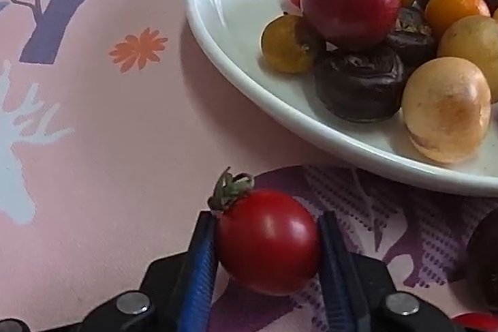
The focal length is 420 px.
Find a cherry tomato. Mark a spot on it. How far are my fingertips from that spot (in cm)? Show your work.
Where the fingertips would meet: pixel (265, 231), depth: about 13.1 cm
Cherry tomato: pixel (269, 243), depth: about 10.6 cm
Forward = object depth - fingertip depth = 10.6 - 13.1 = -2.5 cm
Right of the fingertips: about 0.1 cm
Down from the fingertips: about -0.4 cm
Straight-line distance = sqrt(forward^2 + right^2 + down^2) = sqrt((-2.5)^2 + 0.1^2 + (-0.4)^2) = 2.5 cm
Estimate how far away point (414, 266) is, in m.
0.14
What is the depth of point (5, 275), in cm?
12.6
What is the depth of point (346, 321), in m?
0.08
